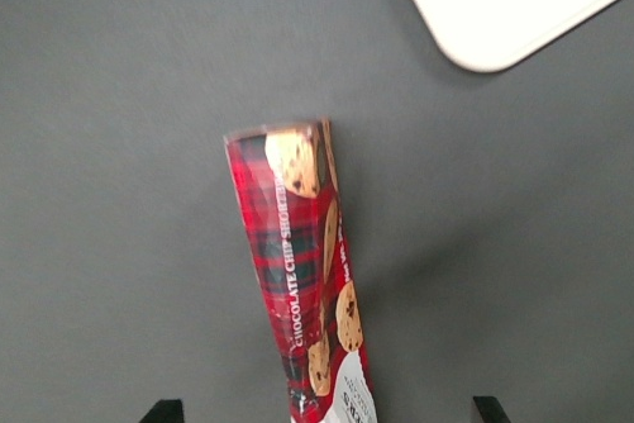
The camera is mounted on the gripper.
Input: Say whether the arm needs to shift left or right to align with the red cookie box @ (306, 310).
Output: Left
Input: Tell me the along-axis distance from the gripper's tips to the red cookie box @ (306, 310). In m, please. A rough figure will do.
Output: 0.07m
